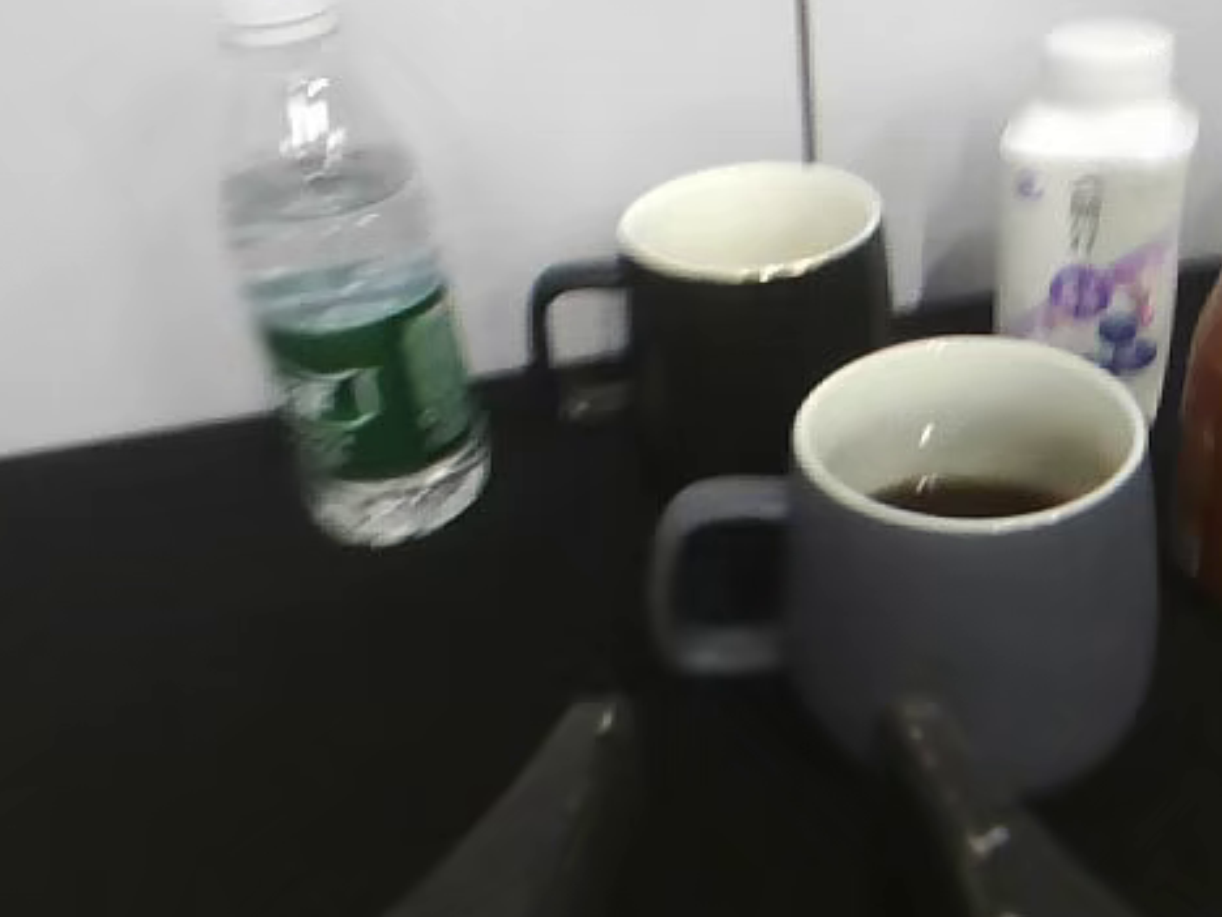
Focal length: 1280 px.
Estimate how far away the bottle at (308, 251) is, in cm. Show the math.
Real size ≈ 7.6 cm
Opposite edges: (238, 269), (428, 222)
Apparent size = √((428 - 238)² + (269 - 222)²) = 196 px
Depth = focal length · real size / apparent size = 1280 · 7.6 / 196 = 49.6 cm
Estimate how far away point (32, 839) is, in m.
0.442
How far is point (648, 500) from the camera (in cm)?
57.7
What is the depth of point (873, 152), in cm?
63.9
